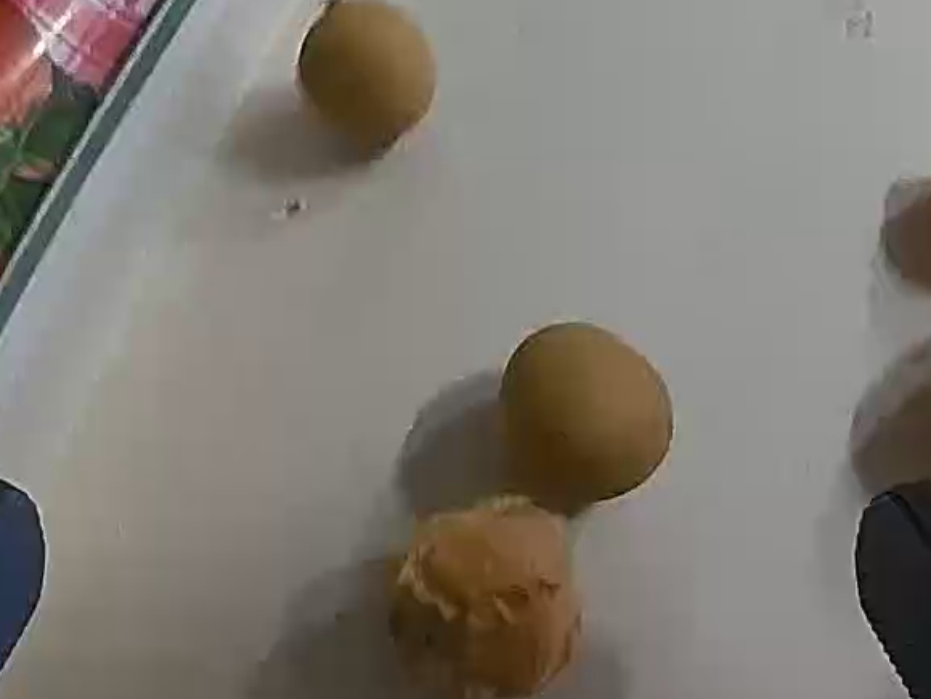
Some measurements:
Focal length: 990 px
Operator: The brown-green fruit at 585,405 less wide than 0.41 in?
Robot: No
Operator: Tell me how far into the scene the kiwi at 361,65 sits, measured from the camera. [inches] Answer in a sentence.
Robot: I'd say 6.9 in.
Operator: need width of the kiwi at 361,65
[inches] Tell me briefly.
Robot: 1.1 in
